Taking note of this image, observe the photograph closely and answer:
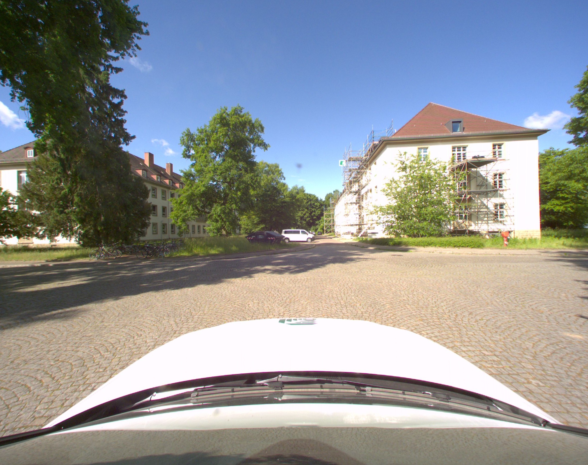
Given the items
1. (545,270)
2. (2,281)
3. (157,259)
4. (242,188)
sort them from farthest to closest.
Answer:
(242,188) > (157,259) > (2,281) > (545,270)

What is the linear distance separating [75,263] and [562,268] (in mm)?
25086

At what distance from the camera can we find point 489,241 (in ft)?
55.5

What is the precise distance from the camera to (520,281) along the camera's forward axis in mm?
6397

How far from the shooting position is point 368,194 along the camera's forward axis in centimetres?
3723

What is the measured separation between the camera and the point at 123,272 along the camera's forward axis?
10.2 m

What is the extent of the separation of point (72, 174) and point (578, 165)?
1622 inches

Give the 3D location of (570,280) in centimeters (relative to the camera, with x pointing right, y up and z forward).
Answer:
(764, -130, 637)

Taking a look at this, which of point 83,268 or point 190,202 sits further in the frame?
point 190,202

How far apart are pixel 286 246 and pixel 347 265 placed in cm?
1285

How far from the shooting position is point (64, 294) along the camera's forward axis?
21.4 feet

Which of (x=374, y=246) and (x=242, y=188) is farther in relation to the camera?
(x=242, y=188)

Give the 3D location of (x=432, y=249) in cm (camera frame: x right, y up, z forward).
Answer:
(993, -122, 1648)

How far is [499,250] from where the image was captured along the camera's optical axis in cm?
1476

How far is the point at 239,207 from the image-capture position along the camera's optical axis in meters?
36.4

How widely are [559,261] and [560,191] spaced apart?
33045 mm

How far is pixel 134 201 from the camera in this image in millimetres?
25937

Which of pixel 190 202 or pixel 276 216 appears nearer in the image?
pixel 190 202

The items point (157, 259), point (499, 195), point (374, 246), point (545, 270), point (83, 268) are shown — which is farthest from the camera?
point (499, 195)

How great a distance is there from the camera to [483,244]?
52.2 ft

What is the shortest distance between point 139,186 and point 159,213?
66.9ft

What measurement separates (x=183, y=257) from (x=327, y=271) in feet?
39.5

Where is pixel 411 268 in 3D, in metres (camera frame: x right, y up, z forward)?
(4.54, -1.36, 8.88)
